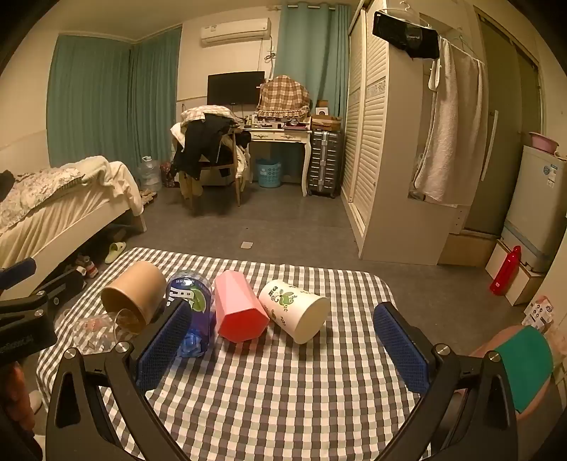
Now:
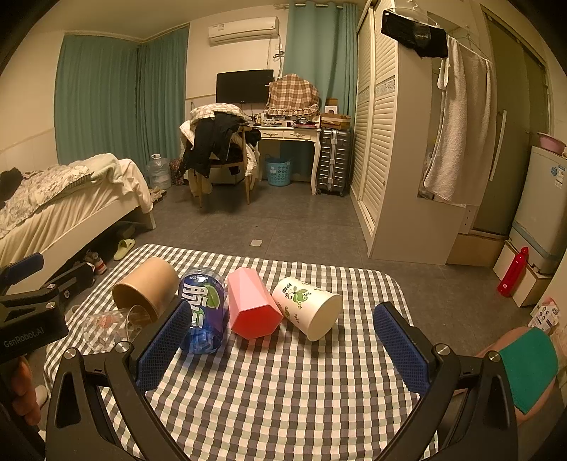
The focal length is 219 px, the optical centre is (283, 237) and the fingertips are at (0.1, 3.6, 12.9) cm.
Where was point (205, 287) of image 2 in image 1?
[191, 290]
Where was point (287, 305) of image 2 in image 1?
[273, 308]
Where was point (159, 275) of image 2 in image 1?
[146, 279]
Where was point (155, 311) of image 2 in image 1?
[142, 315]
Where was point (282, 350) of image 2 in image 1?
[269, 353]
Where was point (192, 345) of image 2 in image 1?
[180, 349]
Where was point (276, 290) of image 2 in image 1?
[263, 293]
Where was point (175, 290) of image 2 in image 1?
[163, 294]
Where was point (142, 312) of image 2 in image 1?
[130, 315]
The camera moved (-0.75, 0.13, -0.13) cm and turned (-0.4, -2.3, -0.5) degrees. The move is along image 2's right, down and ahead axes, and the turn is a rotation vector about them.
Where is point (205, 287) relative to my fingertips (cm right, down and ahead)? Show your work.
In image 1: (191, 290)
Lens distortion: small
Without the rotation = (191, 290) rotated by (0.4, 2.3, 0.5) degrees = (201, 287)
Parallax in x = 201 - 205 = -4 px, too small to triangulate
Estimated depth ~ 26.6 cm
Right of the camera ~ -10.1 cm
Down from the camera ~ 6.4 cm
Offset = (right, down, depth) - fingertips = (-10.1, 6.4, 26.6) - (0.1, 3.6, 12.9) = (-10.2, 2.8, 13.7) cm
Between the fingers? no
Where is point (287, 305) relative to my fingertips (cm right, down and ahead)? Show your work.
In image 1: (273, 308)
Lens distortion: small
Without the rotation = (273, 308) rotated by (0.4, 2.3, 0.5) degrees = (281, 306)
Parallax in x = 281 - 287 = -6 px, too small to triangulate
Estimated depth ~ 27.3 cm
Right of the camera ~ 0.6 cm
Down from the camera ~ 8.8 cm
Offset = (right, down, depth) - fingertips = (0.6, 8.8, 27.3) - (0.1, 3.6, 12.9) = (0.5, 5.2, 14.4) cm
Between the fingers? no
